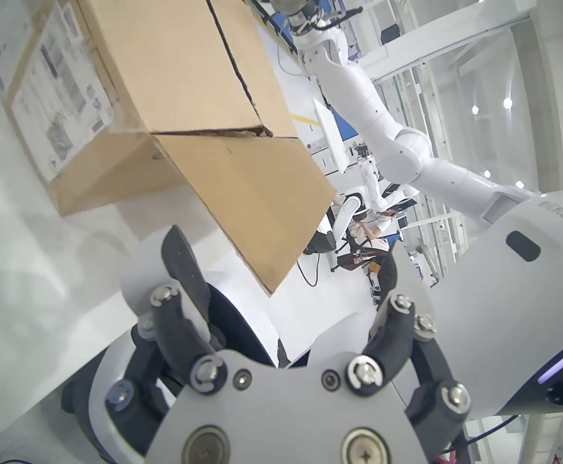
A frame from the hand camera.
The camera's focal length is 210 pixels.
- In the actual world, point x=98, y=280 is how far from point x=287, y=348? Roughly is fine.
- Estimated: 162 centimeters.
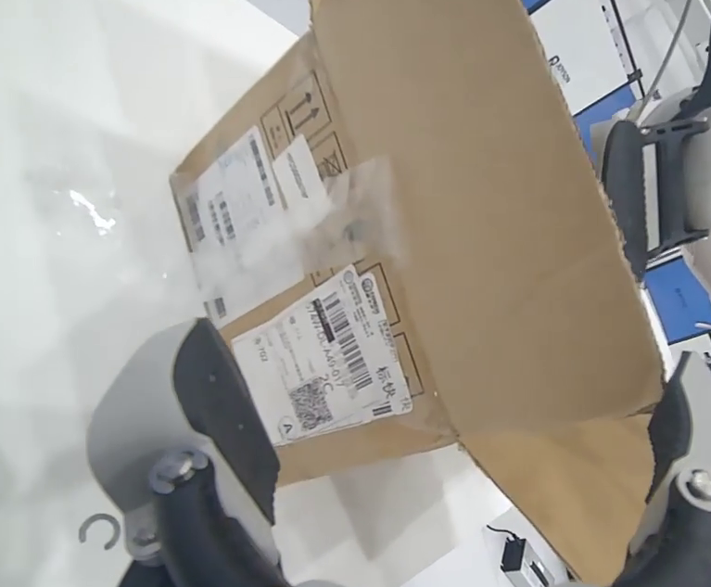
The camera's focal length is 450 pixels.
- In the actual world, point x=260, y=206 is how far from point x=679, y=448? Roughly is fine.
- Estimated: 26 centimeters.
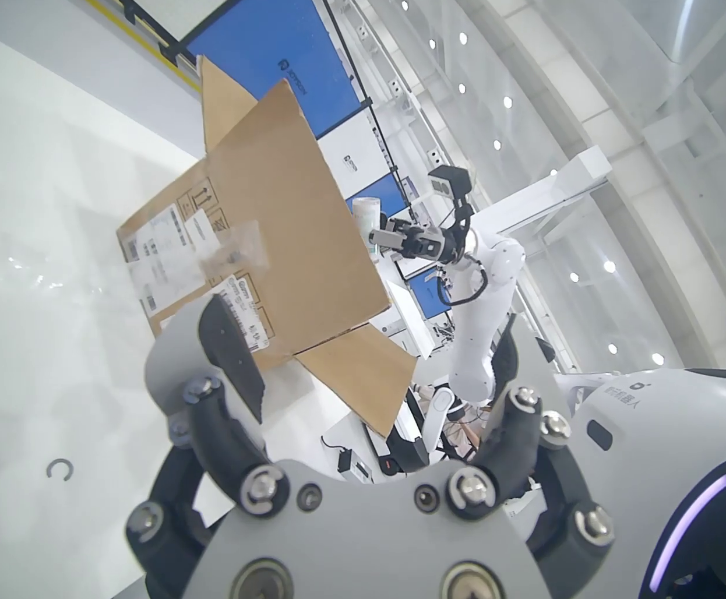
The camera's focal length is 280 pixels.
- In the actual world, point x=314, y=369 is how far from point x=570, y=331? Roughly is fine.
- Estimated: 730 centimeters.
